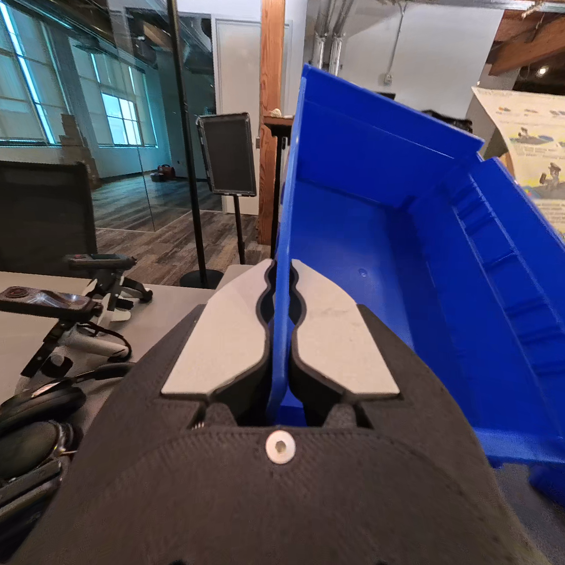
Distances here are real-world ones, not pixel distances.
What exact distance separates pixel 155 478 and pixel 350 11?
13.821ft

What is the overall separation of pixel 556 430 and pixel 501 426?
0.032m

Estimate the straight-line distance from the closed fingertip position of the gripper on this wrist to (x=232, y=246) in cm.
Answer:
277.5

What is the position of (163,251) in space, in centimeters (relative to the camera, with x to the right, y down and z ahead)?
(-129.7, -34.1, 257.6)

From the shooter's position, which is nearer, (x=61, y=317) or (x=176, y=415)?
(x=176, y=415)

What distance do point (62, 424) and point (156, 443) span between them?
1.321ft

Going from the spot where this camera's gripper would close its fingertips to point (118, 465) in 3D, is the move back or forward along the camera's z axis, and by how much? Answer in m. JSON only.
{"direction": "back", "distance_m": 0.093}

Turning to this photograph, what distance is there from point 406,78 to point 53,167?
4.760 metres

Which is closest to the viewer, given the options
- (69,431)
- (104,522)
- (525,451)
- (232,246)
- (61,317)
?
(104,522)

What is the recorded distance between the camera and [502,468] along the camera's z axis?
30.0 centimetres

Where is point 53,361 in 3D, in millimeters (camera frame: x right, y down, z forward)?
(-376, 130, 389)

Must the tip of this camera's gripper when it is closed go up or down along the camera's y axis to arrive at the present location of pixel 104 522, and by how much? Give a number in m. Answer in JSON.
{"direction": "down", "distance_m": 0.050}

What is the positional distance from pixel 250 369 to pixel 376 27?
16.642ft

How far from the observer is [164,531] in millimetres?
39

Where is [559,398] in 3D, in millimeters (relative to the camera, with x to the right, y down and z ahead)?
(183, 76, 156)

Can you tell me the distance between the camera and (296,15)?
2.880 m

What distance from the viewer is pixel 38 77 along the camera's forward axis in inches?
165.90

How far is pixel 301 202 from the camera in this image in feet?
0.907

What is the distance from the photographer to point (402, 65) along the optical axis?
3529 mm

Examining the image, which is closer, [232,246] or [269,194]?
[269,194]

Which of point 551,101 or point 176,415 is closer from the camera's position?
point 176,415

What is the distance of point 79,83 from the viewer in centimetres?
469.4

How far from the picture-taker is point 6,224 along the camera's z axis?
71.5 centimetres

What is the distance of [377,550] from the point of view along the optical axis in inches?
1.47

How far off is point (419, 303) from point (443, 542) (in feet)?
0.781

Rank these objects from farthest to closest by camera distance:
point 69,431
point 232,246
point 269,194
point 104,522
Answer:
point 232,246 > point 269,194 > point 69,431 > point 104,522

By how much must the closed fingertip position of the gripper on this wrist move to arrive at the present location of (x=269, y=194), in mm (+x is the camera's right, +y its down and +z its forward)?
(-142, -971, 2496)
